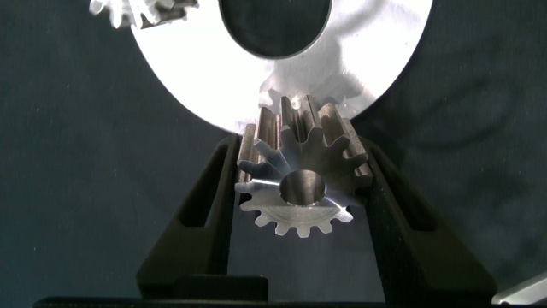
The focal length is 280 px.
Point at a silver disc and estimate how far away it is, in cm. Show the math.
Location: (282, 85)
Edge pixels: (150, 66), (404, 66)
Apparent size = 404 - 150 = 254 px
Physical size: about 12.7 cm
Depth = focal length * physical size / apparent size = 280 * 12.7 / 254 = 14.0 cm
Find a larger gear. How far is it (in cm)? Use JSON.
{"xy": [299, 185], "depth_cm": 10.2}
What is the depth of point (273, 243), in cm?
20.1
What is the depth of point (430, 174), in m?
0.170
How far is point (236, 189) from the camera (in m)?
0.100
